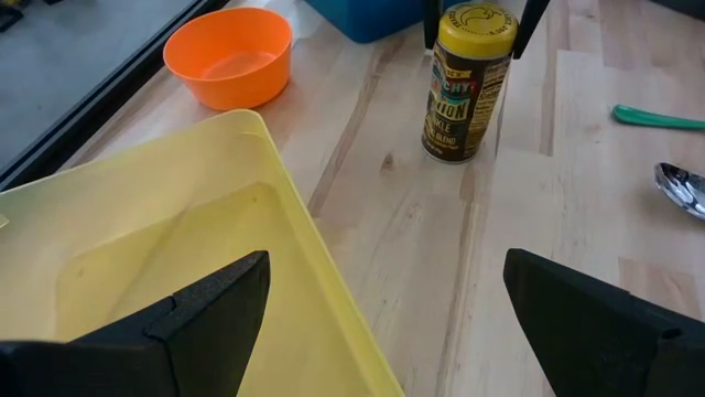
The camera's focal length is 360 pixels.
(1) Could you estimate how far point (379, 131) is from the camera? I need it in cm. Answer in JSON.
Solution: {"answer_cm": 31.6}
(2) Please report the distance between the lens and the dark spice jar at (461, 105). I need it in cm. Answer in JSON.
Solution: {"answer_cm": 24.2}
(3) Which is more close to camera, point (411, 163) or point (269, 311)? Answer in JSON.
Solution: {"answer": "point (269, 311)"}
(4) From this vantage point, how far off is point (483, 43)? I need it in cm. Answer in JSON.
Solution: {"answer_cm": 20.6}
(5) Where along the depth axis is point (507, 109), counting from the camera? I need it in cm. Answer in JSON.
Solution: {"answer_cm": 32.3}
